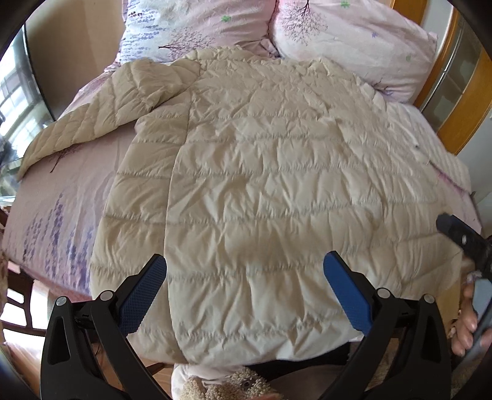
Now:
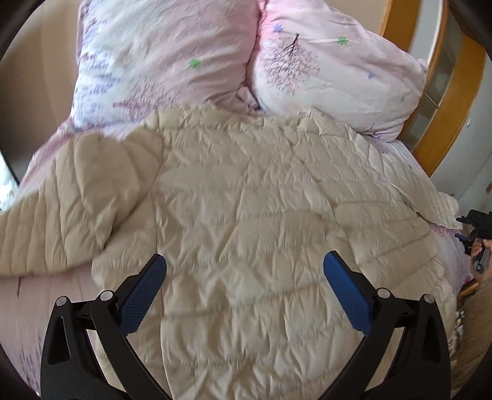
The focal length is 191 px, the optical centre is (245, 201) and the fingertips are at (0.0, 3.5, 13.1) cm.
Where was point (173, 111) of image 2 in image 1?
[208, 50]
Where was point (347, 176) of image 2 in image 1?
[346, 99]
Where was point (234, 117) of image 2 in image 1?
[256, 56]
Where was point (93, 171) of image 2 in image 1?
[147, 74]
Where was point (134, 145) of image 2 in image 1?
[178, 67]
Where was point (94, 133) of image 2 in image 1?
[147, 58]
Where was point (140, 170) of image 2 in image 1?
[183, 78]
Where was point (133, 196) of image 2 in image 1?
[177, 87]
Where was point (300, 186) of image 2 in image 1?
[302, 93]
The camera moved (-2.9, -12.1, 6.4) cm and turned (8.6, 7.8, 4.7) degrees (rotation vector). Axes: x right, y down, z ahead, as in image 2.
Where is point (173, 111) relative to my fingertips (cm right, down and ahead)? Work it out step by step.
Same point in image 1: (208, 50)
Lens distortion: too large to triangulate
Depth: about 27.4 cm
Right of the camera: about -11.8 cm
Down from the camera: about -14.7 cm
Offset = (right, down, depth) - fingertips = (-11.8, -14.7, 27.4) - (0.0, 3.5, 13.1) = (-11.8, -18.2, 14.3) cm
Between the fingers? no
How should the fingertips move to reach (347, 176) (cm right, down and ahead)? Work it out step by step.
Same point in image 1: (346, 99)
Lens distortion: too large to triangulate
Depth: about 27.7 cm
Right of the camera: about 16.7 cm
Down from the camera: about -4.1 cm
Offset = (right, down, depth) - fingertips = (16.7, -4.1, 27.7) - (0.0, 3.5, 13.1) = (16.7, -7.6, 14.6) cm
Between the fingers? no
